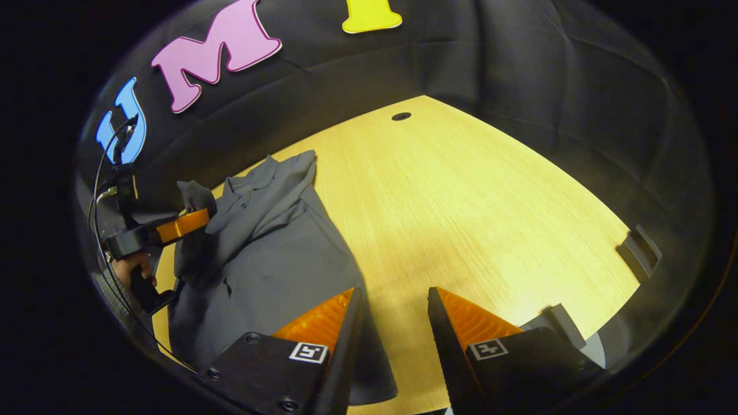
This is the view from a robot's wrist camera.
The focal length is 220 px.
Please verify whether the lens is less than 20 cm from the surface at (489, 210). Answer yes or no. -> No.
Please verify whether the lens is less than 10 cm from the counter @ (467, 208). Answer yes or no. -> No.
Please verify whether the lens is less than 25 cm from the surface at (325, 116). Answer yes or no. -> No.
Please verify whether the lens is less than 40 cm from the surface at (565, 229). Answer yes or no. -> Yes.
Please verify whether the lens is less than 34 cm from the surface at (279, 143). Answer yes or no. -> No.
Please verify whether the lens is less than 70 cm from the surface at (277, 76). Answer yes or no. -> Yes.
